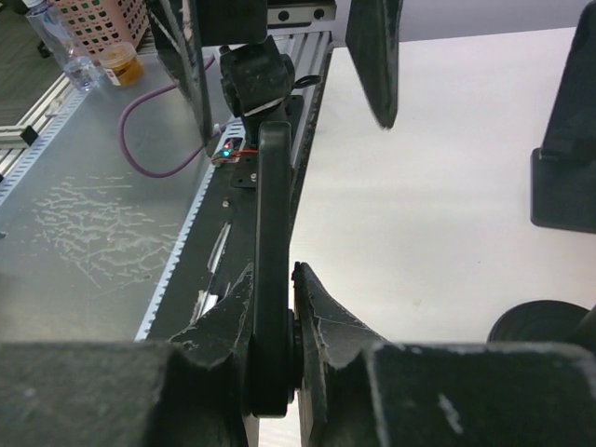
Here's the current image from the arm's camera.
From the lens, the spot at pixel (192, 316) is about 431 mm away.
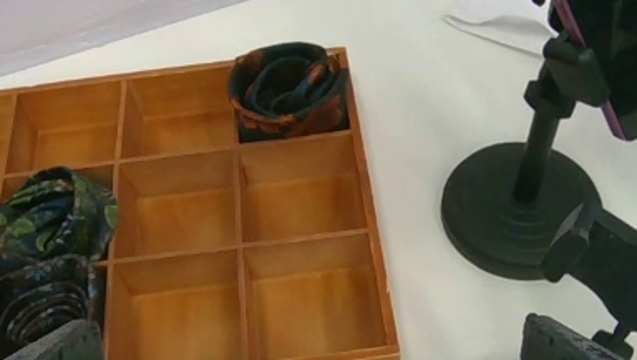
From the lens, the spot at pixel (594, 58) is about 321 mm away.
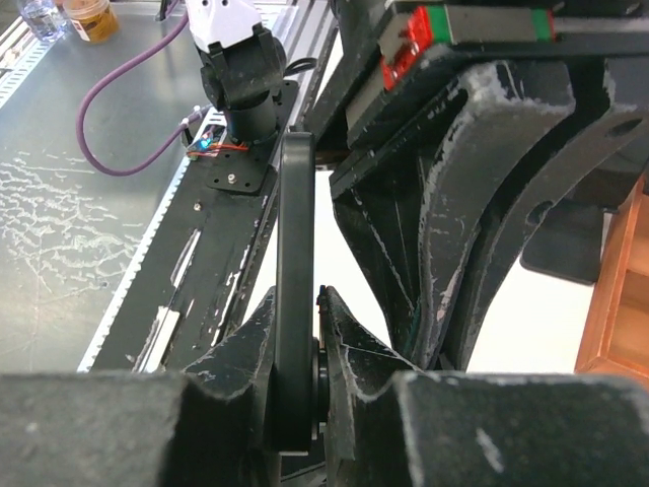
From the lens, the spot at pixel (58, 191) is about 546 mm away.
